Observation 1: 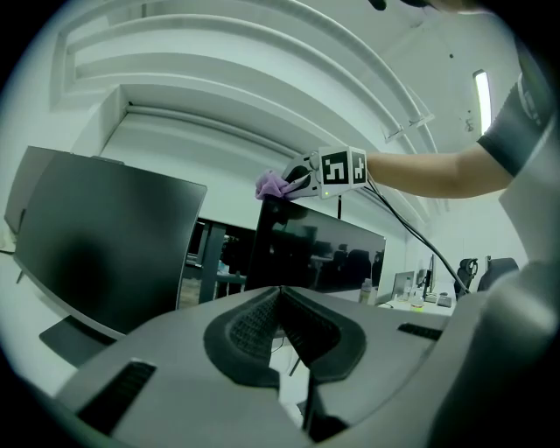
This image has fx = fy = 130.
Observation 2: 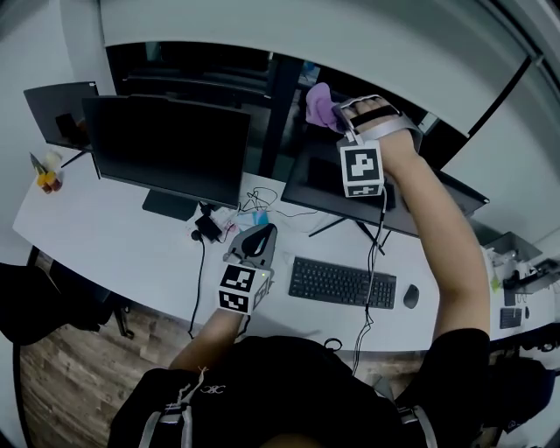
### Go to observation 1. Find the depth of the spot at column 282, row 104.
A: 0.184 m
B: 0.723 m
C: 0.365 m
B

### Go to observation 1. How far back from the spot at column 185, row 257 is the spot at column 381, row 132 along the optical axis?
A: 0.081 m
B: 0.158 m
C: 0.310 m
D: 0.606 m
D

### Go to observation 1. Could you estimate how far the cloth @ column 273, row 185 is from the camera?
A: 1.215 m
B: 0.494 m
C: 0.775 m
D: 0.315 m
D

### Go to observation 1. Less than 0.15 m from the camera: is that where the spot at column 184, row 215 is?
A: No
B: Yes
A

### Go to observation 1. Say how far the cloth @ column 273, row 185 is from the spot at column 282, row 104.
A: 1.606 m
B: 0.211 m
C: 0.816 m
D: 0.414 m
C

